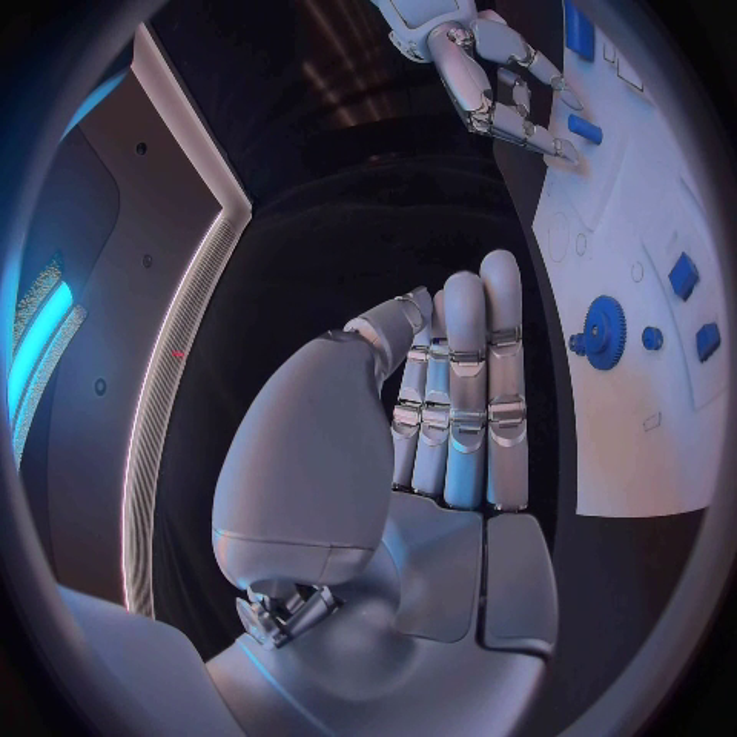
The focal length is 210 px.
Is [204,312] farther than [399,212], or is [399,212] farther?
[204,312]

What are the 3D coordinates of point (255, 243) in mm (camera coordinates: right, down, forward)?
(-702, -617, 1075)

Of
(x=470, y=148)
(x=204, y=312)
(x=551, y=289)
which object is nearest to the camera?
(x=551, y=289)

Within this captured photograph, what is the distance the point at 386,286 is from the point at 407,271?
76mm

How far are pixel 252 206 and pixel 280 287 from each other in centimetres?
115.3

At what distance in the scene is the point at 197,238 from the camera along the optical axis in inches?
39.85

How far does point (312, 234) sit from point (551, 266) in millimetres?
895

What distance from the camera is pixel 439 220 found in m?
0.633

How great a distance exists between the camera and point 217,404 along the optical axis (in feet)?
2.429

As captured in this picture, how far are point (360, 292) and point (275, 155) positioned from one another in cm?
133.3

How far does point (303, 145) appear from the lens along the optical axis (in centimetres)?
106.1

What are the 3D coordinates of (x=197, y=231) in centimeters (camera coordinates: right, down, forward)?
(-117.9, -75.5, 100.9)

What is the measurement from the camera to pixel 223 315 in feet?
3.063

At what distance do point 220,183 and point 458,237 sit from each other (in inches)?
68.88

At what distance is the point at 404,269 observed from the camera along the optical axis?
1.994ft

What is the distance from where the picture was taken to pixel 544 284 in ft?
0.927

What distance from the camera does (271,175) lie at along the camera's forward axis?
4.008 ft

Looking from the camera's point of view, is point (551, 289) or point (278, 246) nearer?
point (551, 289)

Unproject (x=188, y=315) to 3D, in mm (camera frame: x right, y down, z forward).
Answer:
(-1102, -261, 960)

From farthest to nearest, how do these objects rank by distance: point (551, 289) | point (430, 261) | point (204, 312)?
point (204, 312), point (430, 261), point (551, 289)

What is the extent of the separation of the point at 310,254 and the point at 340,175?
526mm

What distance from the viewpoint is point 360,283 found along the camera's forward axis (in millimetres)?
650

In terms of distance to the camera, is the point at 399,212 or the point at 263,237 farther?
the point at 263,237
